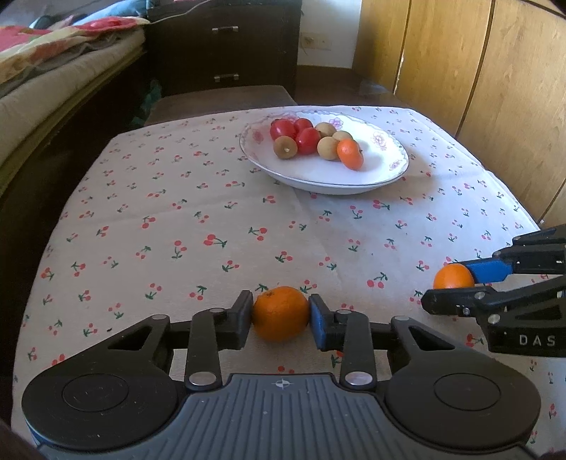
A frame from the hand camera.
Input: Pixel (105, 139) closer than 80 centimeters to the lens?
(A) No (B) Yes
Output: B
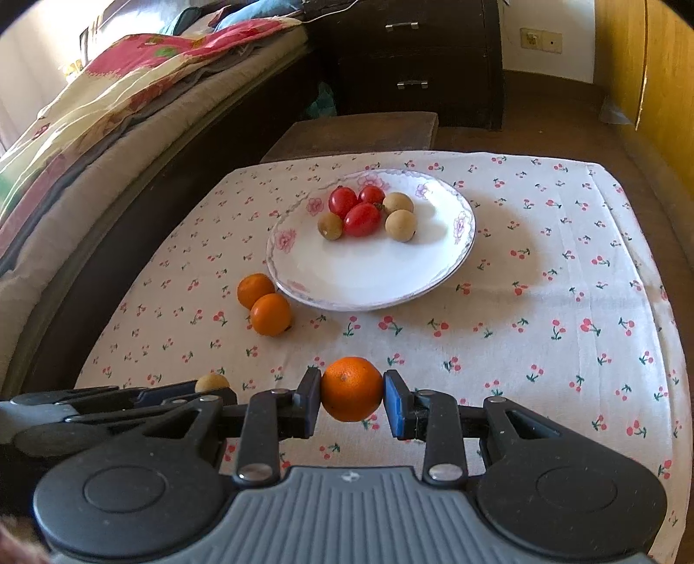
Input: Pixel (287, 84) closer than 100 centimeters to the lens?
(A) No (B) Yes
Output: B
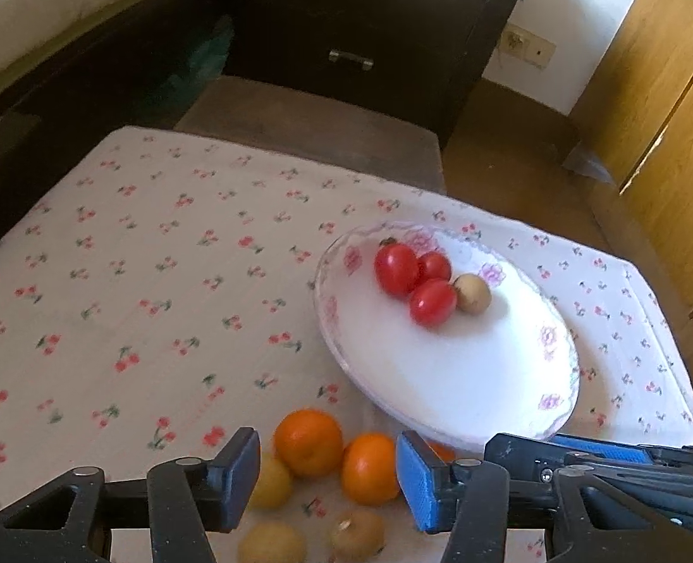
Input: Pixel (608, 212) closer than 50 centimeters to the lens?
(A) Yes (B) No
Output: B
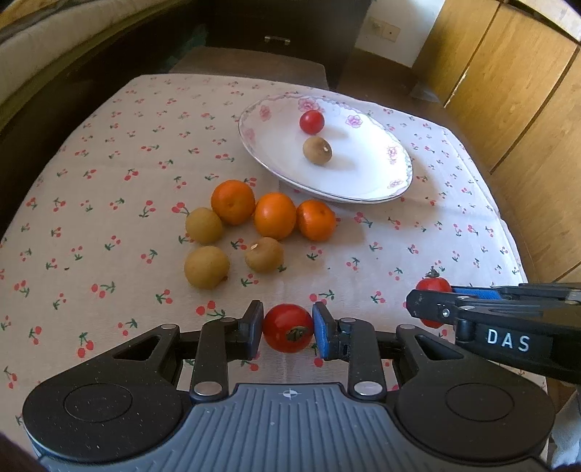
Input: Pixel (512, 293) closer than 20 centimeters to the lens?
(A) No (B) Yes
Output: B
